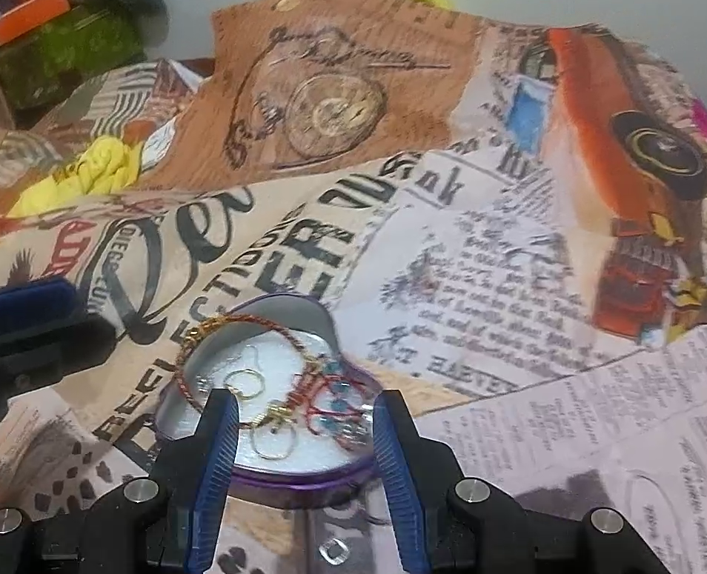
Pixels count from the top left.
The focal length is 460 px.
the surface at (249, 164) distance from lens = 53.0 centimetres
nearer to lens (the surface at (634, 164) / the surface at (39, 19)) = the surface at (634, 164)
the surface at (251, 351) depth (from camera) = 22.1 centimetres
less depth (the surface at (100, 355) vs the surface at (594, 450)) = the surface at (100, 355)
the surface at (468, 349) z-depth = 23.9 centimetres
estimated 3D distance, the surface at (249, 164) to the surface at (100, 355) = 43.7 centimetres
